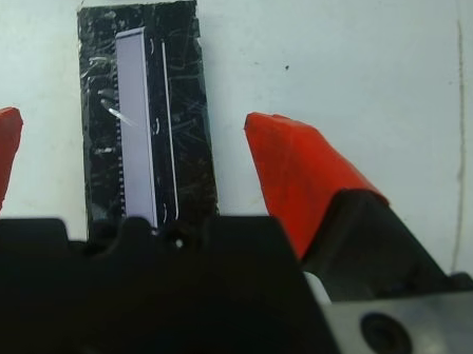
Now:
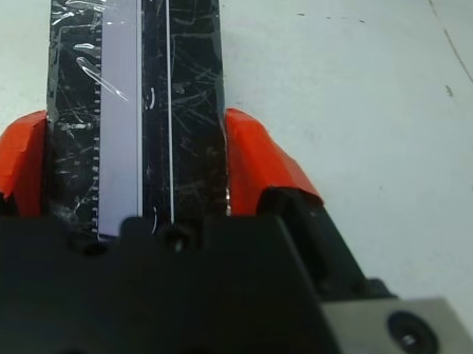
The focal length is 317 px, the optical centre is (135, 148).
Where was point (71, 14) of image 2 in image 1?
moved
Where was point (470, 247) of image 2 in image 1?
[405, 0]
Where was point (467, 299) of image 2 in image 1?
[398, 37]
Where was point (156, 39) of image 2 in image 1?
moved
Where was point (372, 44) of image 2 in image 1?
out of view
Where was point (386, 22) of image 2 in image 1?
out of view
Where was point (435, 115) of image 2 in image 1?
out of view
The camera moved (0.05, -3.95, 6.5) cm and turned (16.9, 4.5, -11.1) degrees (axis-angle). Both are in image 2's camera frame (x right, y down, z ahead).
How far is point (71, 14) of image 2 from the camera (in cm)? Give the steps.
Match in image 1: it moved, so can't triangulate
Depth by eye ≈ 11.6 cm
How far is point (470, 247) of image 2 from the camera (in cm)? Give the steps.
Match in image 1: (405, 0)
Lens distortion: too large to triangulate
Depth by eye ≈ 12.8 cm
